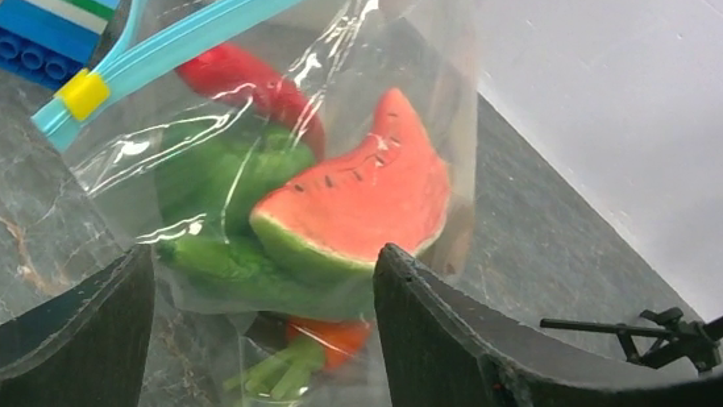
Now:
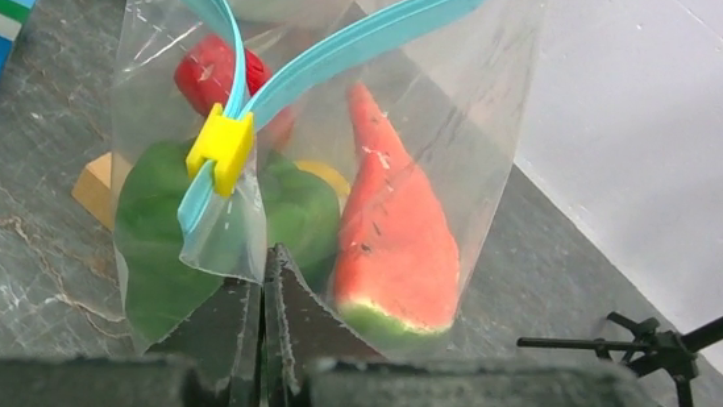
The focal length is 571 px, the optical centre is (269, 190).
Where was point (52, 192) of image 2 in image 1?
hidden
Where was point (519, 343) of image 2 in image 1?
[542, 323]
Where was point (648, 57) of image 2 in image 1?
[689, 66]
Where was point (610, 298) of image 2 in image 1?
[645, 298]
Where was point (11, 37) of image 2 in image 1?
[99, 32]
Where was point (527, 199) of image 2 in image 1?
[565, 202]
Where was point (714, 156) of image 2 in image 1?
out of view
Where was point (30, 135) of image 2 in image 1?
hidden
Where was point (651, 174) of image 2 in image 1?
[692, 181]
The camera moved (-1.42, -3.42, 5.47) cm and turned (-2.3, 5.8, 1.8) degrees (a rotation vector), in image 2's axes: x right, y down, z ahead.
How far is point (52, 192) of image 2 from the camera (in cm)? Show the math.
Same point in image 1: hidden, so can't triangulate
Depth ≈ 30.9 cm
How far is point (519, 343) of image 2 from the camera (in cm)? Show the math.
Same point in image 1: (542, 323)
Lens distortion: small
Corrected for the turn = (542, 323) rotated by (2.3, -5.8, -1.8) degrees = (476, 287)
Parallax in y = 287 − 343 = -56 px
Pixels from centre = 287 − 190 = 97 px
Depth = (focal length × move down − pixels from centre × move ahead) ÷ parallax = (571 × (-3.42) − 97 × 5.47) ÷ (-56) = (-1952.82 − 530.59) ÷ (-56) = -2483.41 ÷ (-56) = 44.3 cm
